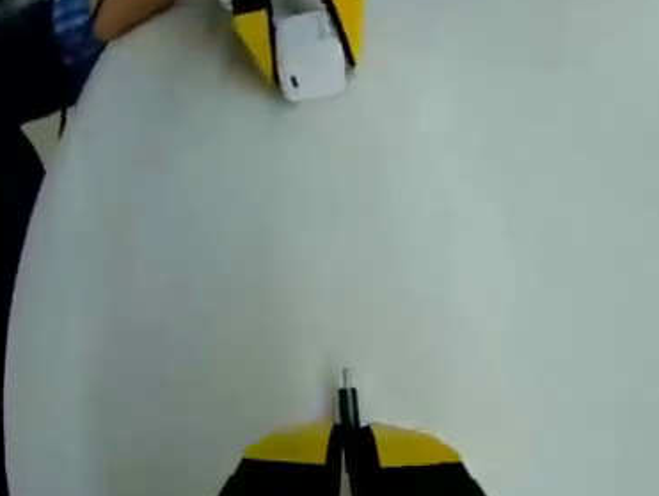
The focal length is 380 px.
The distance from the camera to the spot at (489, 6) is 258 millimetres.
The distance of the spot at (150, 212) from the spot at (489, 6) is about 312 millimetres.
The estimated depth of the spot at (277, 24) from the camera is 196 millimetres.
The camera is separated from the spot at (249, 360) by 146 millimetres.
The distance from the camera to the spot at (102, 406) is 140 millimetres.
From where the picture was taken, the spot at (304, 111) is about 205 millimetres away.
